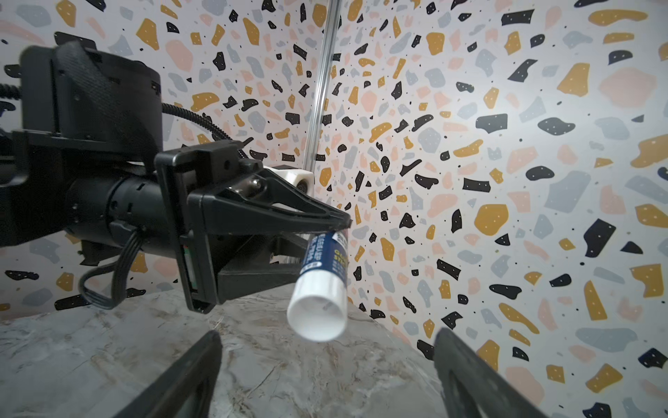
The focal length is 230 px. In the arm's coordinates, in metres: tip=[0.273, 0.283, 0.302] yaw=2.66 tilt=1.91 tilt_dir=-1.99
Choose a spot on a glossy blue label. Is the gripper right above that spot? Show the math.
Glossy blue label: pixel (325, 253)
Spot straight below the gripper: (326, 341)
Offset right in the picture ≈ -0.005 m
Offset up in the picture ≈ 0.029 m
Picture right, in the arm's axes = (cos(yaw), sin(yaw)) = (cos(2.66), sin(2.66)) = (-0.886, 0.463)
Picture up, in the arm's axes = (-sin(yaw), cos(yaw)) = (-0.463, -0.886)
Move = offset right × picture right + offset up × picture up = -0.005 × (-0.886, 0.463) + 0.029 × (-0.463, -0.886) = (-0.009, -0.028) m
Goal = tip + move = (0.273, 0.283) + (-0.009, -0.028) = (0.264, 0.255) m
Length of the move = √((-0.009)² + (-0.028)²) = 0.029 m
Lined up (within 0.02 m)? 0.029 ≥ 0.02, so no
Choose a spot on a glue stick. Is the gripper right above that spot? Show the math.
Glue stick: pixel (320, 289)
Spot straight below the gripper: (326, 341)
Offset right in the picture ≈ -0.005 m
Offset up in the picture ≈ 0.006 m
Picture right, in the arm's axes = (cos(yaw), sin(yaw)) = (cos(2.66), sin(2.66)) = (-0.886, 0.463)
Picture up, in the arm's axes = (-sin(yaw), cos(yaw)) = (-0.463, -0.886)
Move = offset right × picture right + offset up × picture up = -0.005 × (-0.886, 0.463) + 0.006 × (-0.463, -0.886) = (0.002, -0.008) m
Goal = tip + move = (0.273, 0.283) + (0.002, -0.008) = (0.275, 0.275) m
Length of the move = √(0.002² + (-0.008)²) = 0.008 m
Lined up (within 0.02 m)? 0.008 < 0.02, so yes
